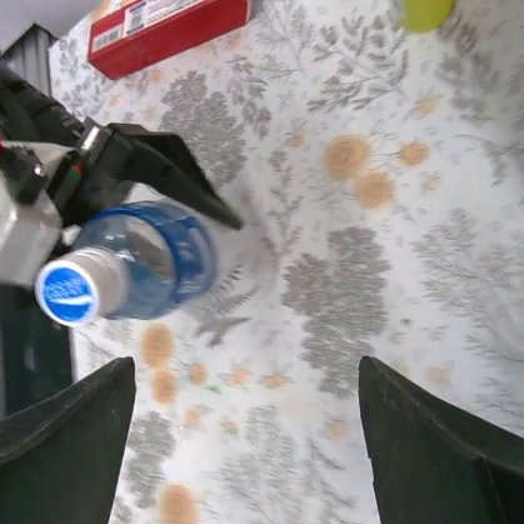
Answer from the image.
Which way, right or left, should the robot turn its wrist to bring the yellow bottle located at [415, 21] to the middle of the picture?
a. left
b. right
b
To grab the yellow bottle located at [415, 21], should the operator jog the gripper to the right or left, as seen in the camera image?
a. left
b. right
b
